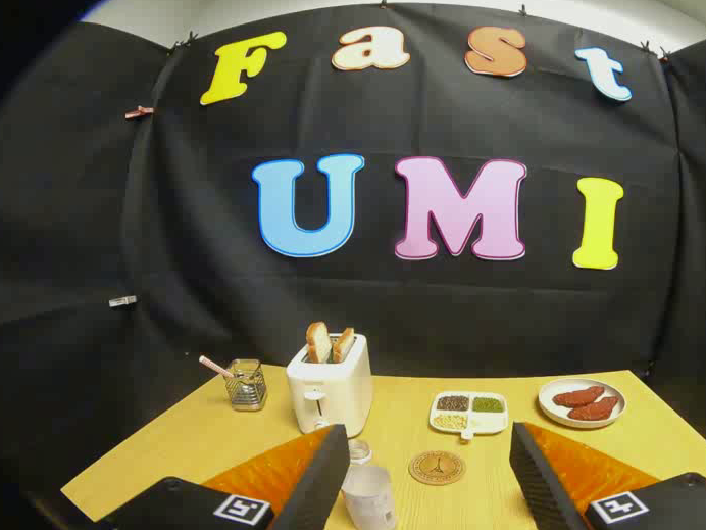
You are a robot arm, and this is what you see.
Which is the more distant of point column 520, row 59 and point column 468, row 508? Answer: point column 520, row 59
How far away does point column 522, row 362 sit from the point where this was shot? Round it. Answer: 84 cm
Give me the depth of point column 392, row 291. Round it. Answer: 90 cm
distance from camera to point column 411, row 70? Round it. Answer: 85 cm
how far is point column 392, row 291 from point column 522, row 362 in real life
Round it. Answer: 45 cm
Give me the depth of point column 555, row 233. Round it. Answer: 80 cm
